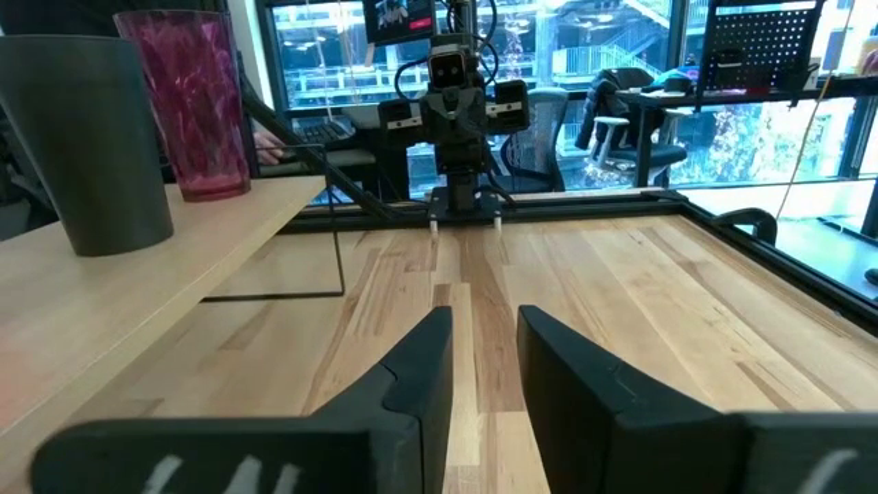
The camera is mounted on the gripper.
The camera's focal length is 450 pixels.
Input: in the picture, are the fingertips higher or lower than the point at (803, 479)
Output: In the picture, the fingertips appear higher than the point at (803, 479).
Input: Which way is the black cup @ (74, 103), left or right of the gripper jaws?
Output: From what I can see, left.
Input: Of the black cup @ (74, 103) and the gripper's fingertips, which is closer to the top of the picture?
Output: The black cup @ (74, 103) is closer to the top edge than the gripper's fingertips.
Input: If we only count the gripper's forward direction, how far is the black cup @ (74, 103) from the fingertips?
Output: 0.166 m along the approach axis.
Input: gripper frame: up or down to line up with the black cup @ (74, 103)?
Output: The gripper should go up.
